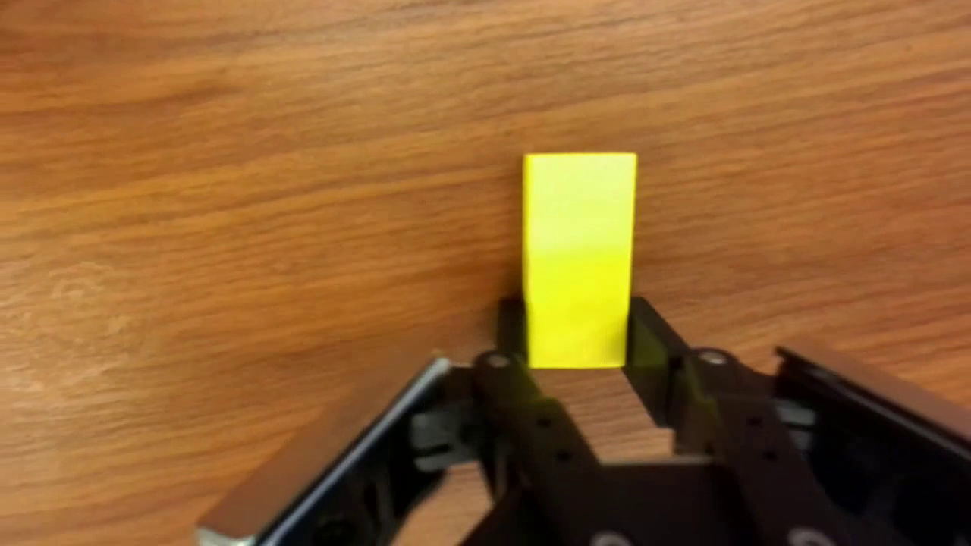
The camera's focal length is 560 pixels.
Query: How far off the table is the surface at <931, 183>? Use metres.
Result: It's 0.00 m up.
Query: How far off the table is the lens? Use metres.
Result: The camera is at 0.16 m.
